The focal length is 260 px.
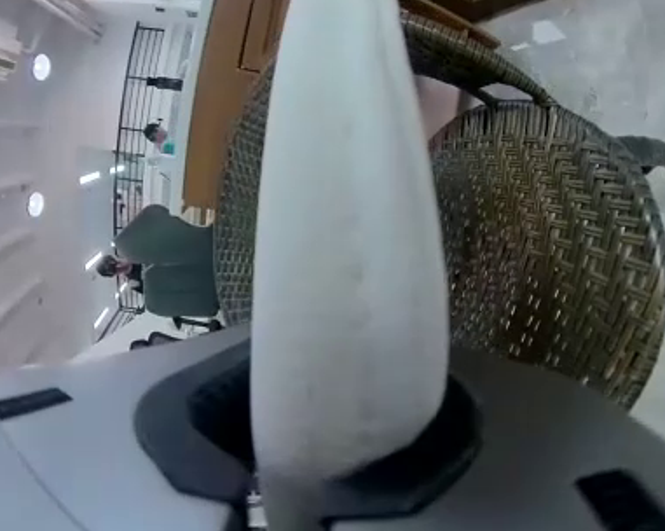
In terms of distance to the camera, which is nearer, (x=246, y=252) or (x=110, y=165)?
(x=246, y=252)

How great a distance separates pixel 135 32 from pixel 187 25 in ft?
4.41

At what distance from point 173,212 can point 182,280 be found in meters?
1.08

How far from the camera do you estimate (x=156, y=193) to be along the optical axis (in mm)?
6098

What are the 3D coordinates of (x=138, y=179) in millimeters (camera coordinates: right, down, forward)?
(-5159, -2040, 5783)

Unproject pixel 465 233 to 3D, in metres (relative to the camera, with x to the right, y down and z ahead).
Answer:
(0.153, -0.032, 0.289)

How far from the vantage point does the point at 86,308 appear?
5863 millimetres

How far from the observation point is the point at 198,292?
150.4cm

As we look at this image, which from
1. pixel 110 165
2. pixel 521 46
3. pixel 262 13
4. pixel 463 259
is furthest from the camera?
pixel 110 165

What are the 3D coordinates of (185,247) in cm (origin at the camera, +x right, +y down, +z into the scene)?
(-62.6, -5.7, 105.5)

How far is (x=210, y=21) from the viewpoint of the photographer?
33.5cm

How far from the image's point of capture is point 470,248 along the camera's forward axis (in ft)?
0.93

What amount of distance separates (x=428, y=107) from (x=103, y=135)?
25.770 feet

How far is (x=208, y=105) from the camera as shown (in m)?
0.41

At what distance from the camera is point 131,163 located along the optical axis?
552.4cm

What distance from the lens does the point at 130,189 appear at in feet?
19.07

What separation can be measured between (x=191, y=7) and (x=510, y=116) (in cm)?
698.0

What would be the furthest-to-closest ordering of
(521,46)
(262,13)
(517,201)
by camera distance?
(521,46) → (262,13) → (517,201)

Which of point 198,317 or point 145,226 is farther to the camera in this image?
point 198,317

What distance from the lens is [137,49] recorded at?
4.16 meters

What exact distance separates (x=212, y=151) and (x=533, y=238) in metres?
0.52

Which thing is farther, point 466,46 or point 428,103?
point 428,103

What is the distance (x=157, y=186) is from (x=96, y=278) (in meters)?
3.28
